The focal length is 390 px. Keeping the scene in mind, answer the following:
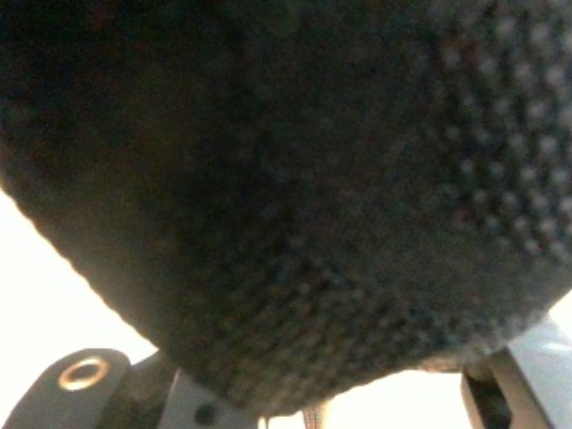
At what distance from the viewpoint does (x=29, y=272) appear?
0.325 m

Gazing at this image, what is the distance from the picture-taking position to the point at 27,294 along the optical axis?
0.309 meters

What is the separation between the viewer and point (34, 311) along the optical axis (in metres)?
0.300

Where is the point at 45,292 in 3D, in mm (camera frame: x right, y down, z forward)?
(-190, 62, 318)

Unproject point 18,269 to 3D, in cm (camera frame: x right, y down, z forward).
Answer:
(-21.3, 4.4, 32.2)

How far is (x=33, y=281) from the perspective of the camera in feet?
1.049

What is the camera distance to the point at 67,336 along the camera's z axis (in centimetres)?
29.7

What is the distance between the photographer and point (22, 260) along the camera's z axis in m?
0.330

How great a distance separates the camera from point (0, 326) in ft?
0.921

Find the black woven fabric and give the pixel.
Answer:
(335, 179)

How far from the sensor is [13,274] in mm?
316
